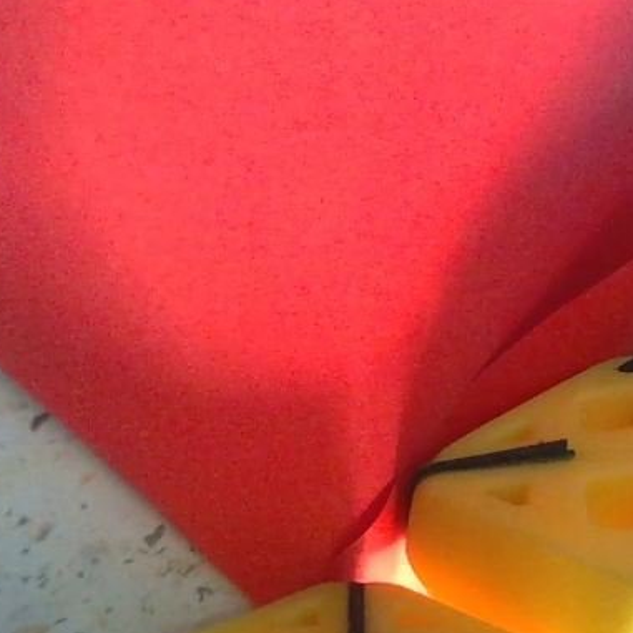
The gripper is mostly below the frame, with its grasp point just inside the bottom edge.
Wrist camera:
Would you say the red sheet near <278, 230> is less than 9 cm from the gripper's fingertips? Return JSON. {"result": true}
